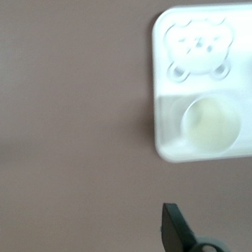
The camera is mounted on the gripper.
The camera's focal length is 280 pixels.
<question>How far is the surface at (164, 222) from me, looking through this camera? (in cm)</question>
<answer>Roughly 15.0 centimetres.</answer>
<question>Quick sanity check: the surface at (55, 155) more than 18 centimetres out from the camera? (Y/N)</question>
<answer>Y.</answer>
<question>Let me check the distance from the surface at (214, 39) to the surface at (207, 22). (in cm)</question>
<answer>Roughly 2.6 centimetres.</answer>
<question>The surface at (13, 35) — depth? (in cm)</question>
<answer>Roughly 37.0 centimetres.</answer>
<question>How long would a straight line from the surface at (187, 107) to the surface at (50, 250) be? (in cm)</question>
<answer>Roughly 31.1 centimetres.</answer>
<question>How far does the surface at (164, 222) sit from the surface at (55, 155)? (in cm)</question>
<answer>Roughly 29.3 centimetres.</answer>
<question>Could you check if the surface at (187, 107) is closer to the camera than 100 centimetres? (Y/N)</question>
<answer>Y.</answer>
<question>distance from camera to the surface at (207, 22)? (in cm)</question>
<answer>Roughly 40.6 centimetres.</answer>
